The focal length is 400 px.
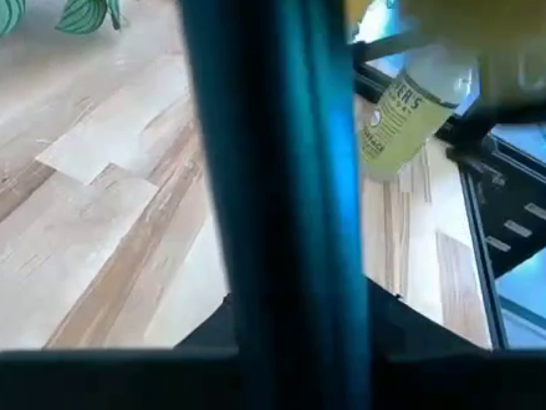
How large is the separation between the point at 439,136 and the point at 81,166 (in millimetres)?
513

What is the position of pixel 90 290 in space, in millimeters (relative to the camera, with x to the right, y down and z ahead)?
(-113, 53, 247)

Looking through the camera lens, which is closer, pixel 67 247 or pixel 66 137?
pixel 67 247

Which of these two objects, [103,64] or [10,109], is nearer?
[10,109]

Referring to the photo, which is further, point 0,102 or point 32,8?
point 32,8

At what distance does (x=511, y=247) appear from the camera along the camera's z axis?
681 mm

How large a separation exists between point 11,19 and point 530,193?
69.4cm

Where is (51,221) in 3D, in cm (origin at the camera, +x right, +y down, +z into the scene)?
(-14.9, 1.1, 26.6)

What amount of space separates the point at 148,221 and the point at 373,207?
9.43 inches

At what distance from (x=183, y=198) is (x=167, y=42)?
0.249 metres

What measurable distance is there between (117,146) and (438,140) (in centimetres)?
47.2

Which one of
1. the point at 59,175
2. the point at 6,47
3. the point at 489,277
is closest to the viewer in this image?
the point at 59,175

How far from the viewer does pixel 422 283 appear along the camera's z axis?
382 mm

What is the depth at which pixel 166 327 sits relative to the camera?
0.252 meters

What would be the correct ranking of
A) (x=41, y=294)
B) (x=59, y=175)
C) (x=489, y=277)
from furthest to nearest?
(x=489, y=277) > (x=59, y=175) > (x=41, y=294)

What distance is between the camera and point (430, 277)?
1.287 feet

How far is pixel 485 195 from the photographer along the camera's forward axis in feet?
2.111

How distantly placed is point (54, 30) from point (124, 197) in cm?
22.9

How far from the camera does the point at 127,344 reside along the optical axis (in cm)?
23.5

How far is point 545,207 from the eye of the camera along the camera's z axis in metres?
0.631

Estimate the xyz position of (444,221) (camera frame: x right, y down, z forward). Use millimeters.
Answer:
(198, 19, 469)

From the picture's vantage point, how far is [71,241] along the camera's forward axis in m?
0.263

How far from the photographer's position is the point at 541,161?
0.652 m
